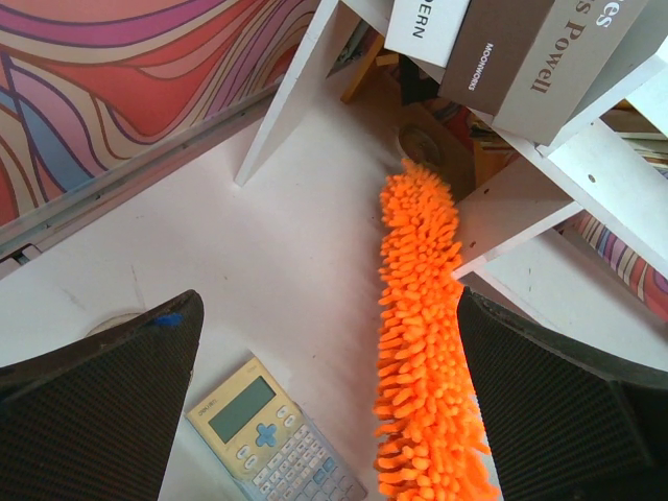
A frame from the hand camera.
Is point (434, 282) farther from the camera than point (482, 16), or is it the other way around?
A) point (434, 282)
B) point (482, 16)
A

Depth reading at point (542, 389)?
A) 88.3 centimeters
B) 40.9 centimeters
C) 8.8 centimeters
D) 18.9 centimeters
C

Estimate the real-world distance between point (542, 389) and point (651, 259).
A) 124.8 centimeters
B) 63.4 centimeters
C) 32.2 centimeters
C

